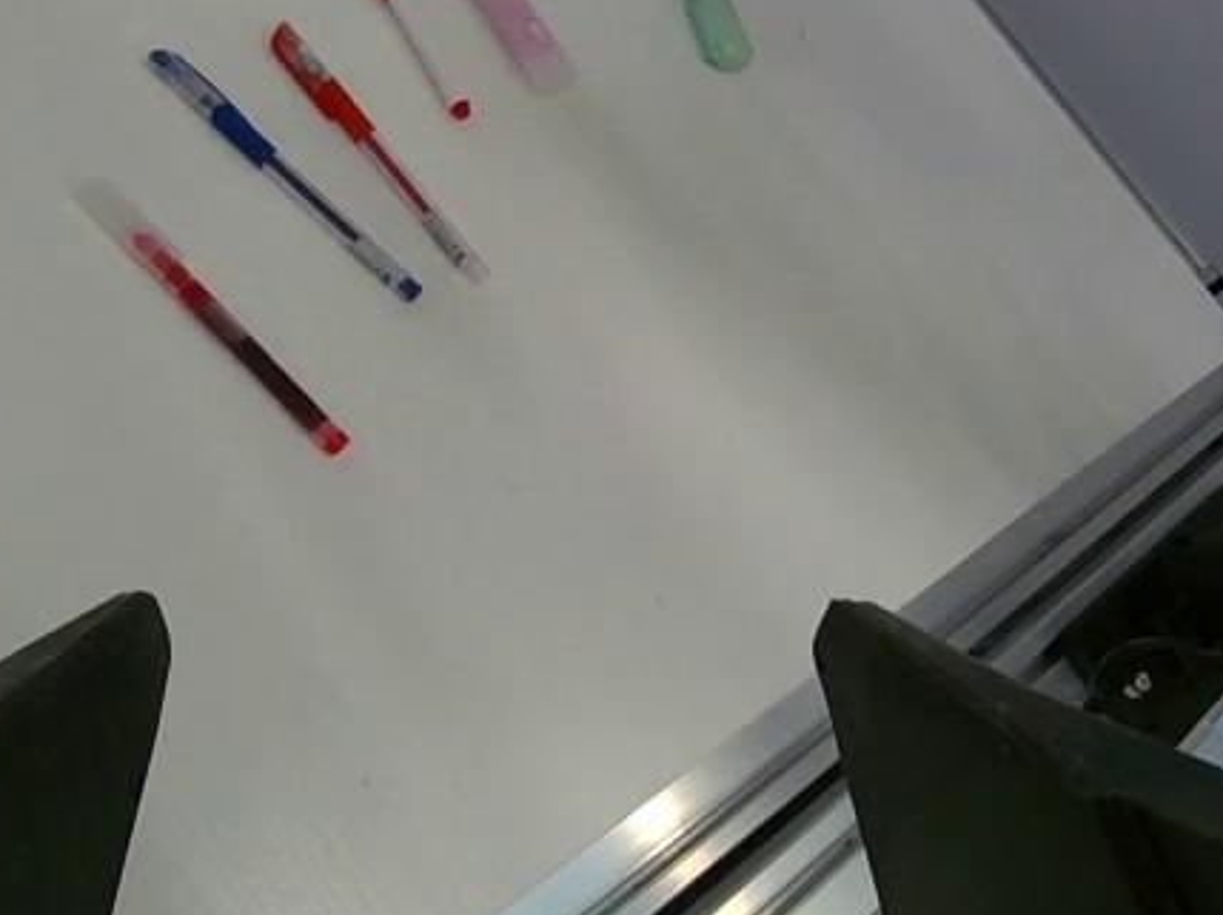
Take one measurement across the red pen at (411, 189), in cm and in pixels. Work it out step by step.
Actual span ≈ 14.5 cm
Edge pixels: (275, 32), (486, 276)
Span in pixels = √((486 − 275)² + (276 − 32)²) = 323 px
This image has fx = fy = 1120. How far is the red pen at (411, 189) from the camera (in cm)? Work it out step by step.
Distance from the camera = focal length × actual span / span in pixels = 1120 × 14.5 / 323 = 50.3 cm
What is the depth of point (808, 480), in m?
0.503
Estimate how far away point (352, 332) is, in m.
0.445
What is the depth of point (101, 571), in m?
0.368
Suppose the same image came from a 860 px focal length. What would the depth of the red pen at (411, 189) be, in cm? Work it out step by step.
Distance from the camera = focal length × actual span / span in pixels = 860 × 14.5 / 323 = 38.6 cm
